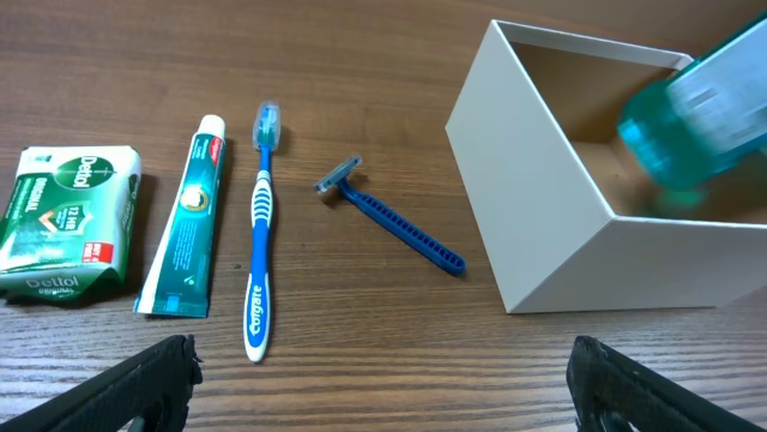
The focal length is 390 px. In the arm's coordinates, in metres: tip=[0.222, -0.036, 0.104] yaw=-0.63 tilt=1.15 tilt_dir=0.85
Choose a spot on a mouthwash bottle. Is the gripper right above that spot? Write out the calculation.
Mouthwash bottle: at (693, 119)
Spot straight below the gripper: below the image
Error right in the image ≈ 0.215 m
Error up in the image ≈ 0.182 m
Image right, in the arm's axes = (cos(yaw), sin(yaw)) = (cos(-0.63), sin(-0.63)) = (0.808, -0.589)
Image up, in the arm's axes = (-sin(yaw), cos(yaw)) = (0.589, 0.808)
Move = error right × image right + error up × image up = 0.215 × (0.808, -0.589) + 0.182 × (0.589, 0.808) = (0.281, 0.020) m
Goal = tip + move = (0.222, -0.036) + (0.281, 0.020) = (0.503, -0.016) m
Distance to move = √(0.281² + 0.020²) = 0.282 m
Lined up (within 0.02 m)? 0.282 ≥ 0.02, so no
